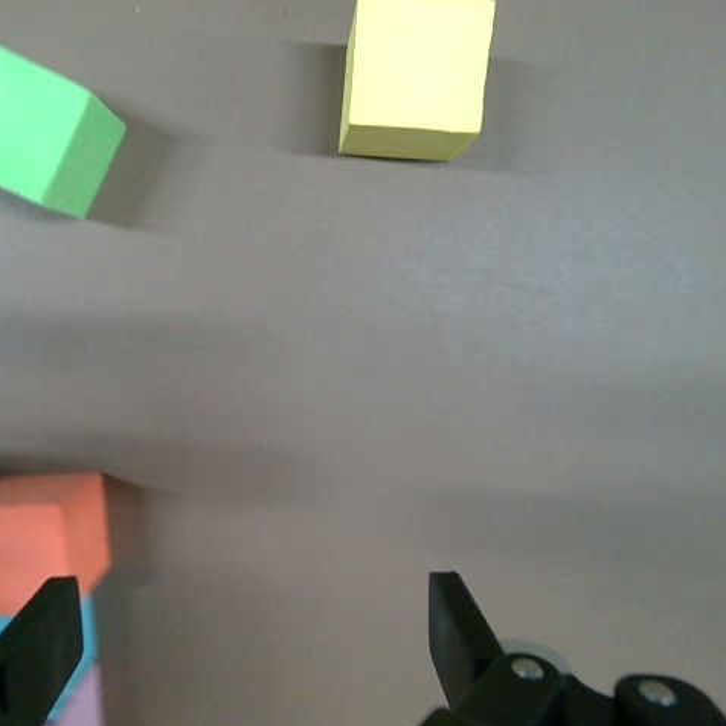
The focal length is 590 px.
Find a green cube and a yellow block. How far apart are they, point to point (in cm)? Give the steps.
Green cube: pixel (22, 128), depth ≈ 27.8 cm
Yellow block: pixel (418, 52), depth ≈ 27.2 cm
Gap across the image ≈ 19.0 cm
Depth gap = 27.8 − 27.2 = 0.6 cm
Straight-line distance = √(gap across the image² + depth gap²) = √(19.0² + 0.6²) = 19.0 cm
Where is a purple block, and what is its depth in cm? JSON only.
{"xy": [83, 708], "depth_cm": 35.1}
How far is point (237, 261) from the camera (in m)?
0.34
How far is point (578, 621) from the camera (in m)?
0.36
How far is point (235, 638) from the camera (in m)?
0.37
